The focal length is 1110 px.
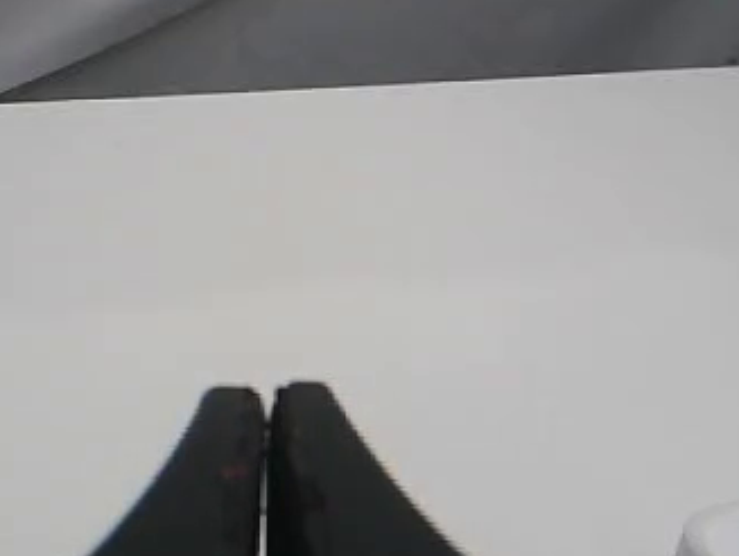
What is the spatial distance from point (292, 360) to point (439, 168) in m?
0.193

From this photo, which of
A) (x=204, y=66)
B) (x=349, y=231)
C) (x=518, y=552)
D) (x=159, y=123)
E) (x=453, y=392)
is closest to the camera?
(x=518, y=552)

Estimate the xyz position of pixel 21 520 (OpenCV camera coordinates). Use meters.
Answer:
(-0.117, 0.082, 0.372)

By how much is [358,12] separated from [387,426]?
1.985 ft

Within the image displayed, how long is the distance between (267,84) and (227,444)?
0.884 meters

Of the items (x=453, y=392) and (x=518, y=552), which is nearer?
(x=518, y=552)

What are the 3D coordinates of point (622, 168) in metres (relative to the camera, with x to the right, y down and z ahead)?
(0.136, -0.060, 0.616)

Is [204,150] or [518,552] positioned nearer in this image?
[518,552]

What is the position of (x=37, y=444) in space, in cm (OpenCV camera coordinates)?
(-12.2, 6.1, 40.4)

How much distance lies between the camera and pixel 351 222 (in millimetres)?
553

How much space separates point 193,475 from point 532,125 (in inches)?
23.03

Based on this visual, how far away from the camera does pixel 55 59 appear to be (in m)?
0.881

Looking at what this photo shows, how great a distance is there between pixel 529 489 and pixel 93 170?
1.005 feet

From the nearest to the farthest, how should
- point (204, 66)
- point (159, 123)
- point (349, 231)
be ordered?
point (349, 231)
point (159, 123)
point (204, 66)

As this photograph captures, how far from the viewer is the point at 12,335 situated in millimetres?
459

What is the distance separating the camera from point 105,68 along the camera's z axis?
0.902 metres

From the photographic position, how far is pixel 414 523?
9.1 centimetres

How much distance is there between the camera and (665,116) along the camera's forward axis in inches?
26.79

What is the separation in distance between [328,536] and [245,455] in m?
0.016

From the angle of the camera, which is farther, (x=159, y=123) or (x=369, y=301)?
(x=159, y=123)

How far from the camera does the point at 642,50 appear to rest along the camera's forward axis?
1.084 m

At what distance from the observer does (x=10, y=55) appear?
86.6 centimetres

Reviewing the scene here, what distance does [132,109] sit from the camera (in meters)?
0.655
